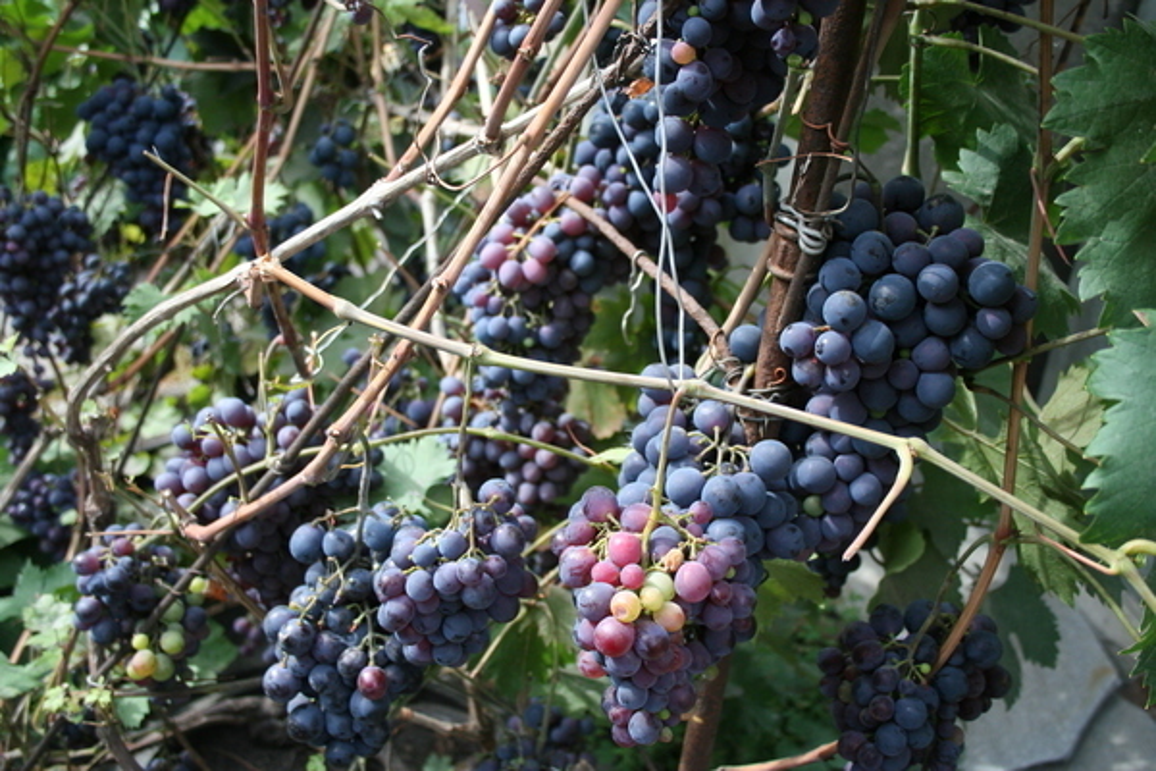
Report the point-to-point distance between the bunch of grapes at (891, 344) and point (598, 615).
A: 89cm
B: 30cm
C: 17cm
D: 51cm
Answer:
C
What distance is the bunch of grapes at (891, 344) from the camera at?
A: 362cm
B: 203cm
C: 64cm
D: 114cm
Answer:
C
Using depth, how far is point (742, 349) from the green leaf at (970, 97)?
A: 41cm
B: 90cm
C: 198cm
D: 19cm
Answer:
D
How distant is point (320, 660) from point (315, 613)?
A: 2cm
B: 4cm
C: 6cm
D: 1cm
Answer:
A
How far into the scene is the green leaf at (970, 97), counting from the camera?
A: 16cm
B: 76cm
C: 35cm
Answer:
B
